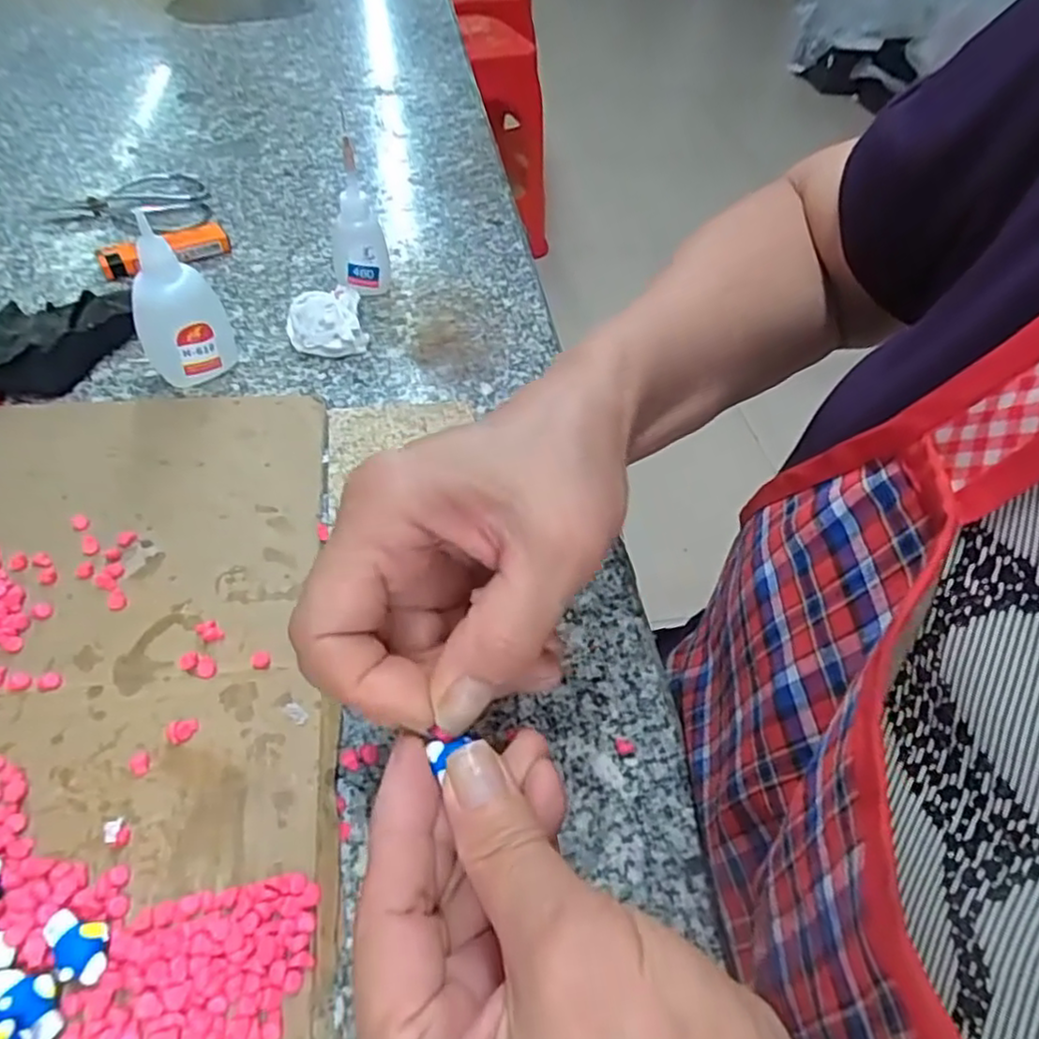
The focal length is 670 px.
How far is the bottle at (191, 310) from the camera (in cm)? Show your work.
Edge pixels: (135, 210), (205, 382)
Actual span across the view ≈ 9.8 cm
Span in pixels = √((205 − 135)² + (382 − 210)²) = 186 px
Depth = focal length × actual span ÷ span in pixels = 670 × 9.8 ÷ 186 = 35.3 cm
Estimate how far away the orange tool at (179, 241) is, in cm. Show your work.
Edge pixels: (99, 267), (228, 236)
Actual span across the view ≈ 8.7 cm
Span in pixels = √((228 − 99)² + (267 − 236)²) = 133 px
Depth = focal length × actual span ÷ span in pixels = 670 × 8.7 ÷ 133 = 43.8 cm
